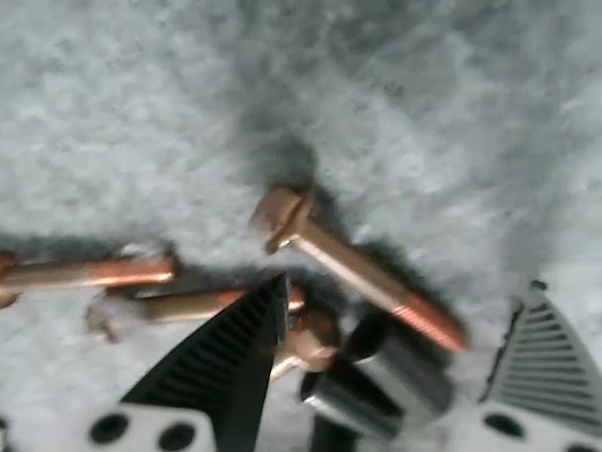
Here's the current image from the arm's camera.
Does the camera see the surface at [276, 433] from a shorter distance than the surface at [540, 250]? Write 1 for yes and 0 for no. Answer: 0
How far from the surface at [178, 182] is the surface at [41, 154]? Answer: 0.042 metres.
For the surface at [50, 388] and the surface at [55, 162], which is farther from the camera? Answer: The surface at [50, 388].
